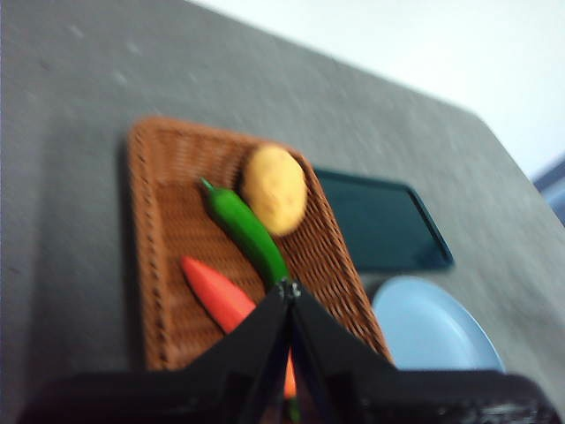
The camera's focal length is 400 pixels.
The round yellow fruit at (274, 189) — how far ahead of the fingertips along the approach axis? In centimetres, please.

26.0 centimetres

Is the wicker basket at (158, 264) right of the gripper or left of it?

left

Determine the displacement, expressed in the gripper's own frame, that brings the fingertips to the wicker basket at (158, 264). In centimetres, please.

left 9.1 centimetres, down 5.9 centimetres, forward 14.1 centimetres

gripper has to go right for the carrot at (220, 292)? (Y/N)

N

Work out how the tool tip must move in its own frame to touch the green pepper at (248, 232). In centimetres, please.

left 3.9 centimetres, down 7.7 centimetres, forward 23.6 centimetres

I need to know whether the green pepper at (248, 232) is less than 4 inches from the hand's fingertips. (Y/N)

N

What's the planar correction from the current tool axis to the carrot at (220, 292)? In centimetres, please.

left 5.6 centimetres, down 10.1 centimetres

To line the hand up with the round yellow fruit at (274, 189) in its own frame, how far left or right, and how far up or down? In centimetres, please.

left 1.5 centimetres, down 4.2 centimetres

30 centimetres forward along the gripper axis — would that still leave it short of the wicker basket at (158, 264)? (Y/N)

N

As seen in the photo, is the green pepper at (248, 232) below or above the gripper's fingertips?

above

